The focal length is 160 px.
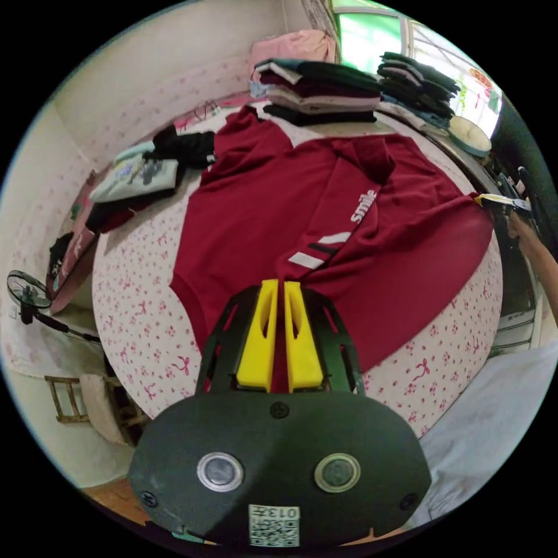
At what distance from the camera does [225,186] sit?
11.55 inches

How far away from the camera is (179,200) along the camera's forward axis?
315 mm

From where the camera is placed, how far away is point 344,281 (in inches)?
8.32

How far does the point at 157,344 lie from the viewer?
21.0cm

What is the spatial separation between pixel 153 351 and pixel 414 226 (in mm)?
491

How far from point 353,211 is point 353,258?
3.31 inches

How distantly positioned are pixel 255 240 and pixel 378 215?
21.5cm

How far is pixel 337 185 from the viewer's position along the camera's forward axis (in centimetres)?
26.4

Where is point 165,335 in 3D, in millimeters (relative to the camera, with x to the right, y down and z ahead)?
(-184, 84, 214)

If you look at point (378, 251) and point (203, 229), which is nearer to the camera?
point (378, 251)

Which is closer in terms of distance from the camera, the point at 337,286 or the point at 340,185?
the point at 337,286

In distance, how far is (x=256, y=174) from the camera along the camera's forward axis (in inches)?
11.67

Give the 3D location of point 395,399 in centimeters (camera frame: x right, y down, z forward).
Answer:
(15.6, 15.9, 15.4)

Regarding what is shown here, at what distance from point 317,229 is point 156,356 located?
32.6 cm

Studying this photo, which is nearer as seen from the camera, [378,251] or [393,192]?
[378,251]

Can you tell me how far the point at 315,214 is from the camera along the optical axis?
24.2cm

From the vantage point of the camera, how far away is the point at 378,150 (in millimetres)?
211

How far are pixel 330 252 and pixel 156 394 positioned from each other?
0.354 m

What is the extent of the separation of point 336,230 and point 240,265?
150mm

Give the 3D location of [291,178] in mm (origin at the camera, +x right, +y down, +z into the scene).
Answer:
(21, -206, 286)

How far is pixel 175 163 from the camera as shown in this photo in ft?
0.914

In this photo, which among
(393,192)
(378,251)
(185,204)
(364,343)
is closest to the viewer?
(364,343)

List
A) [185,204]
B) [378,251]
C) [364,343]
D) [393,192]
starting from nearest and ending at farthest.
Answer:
[364,343] → [378,251] → [393,192] → [185,204]
